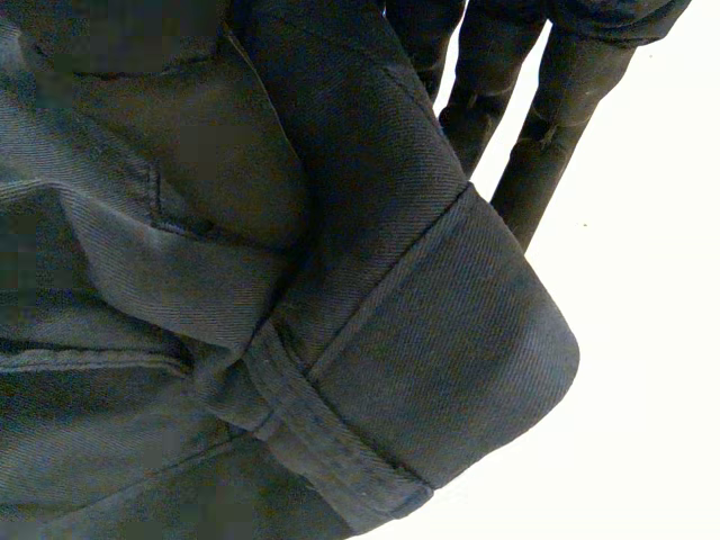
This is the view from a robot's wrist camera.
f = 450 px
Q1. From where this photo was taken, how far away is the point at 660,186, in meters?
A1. 0.506 m from the camera.

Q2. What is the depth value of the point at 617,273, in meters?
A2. I'd estimate 0.547 m.

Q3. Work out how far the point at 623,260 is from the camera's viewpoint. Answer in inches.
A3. About 21.3 in.

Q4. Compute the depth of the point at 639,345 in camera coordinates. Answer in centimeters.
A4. It's roughly 49.9 cm from the lens.

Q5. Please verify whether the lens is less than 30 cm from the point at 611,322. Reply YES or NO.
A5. NO

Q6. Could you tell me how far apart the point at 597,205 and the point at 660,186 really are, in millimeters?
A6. Roughly 67 mm.

